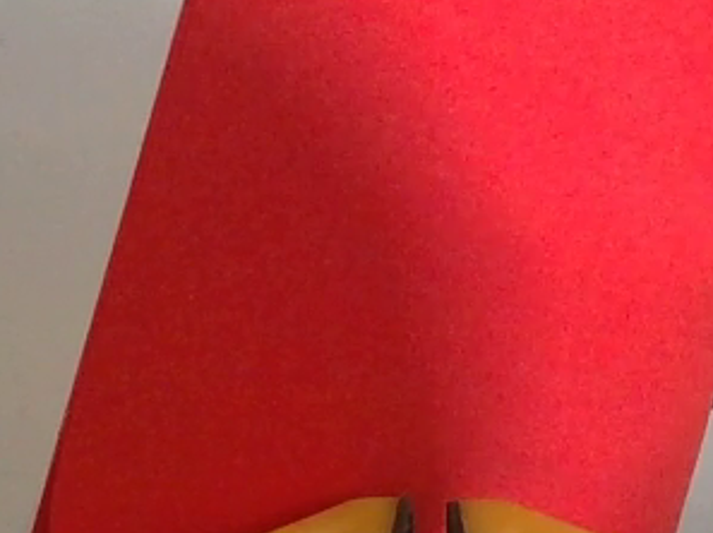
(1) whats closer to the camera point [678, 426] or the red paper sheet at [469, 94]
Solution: the red paper sheet at [469, 94]
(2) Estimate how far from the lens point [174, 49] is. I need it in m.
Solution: 0.07 m
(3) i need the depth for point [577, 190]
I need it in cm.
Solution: 10 cm
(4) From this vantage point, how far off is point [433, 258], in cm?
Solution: 9 cm
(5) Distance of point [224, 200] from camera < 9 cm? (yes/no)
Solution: yes
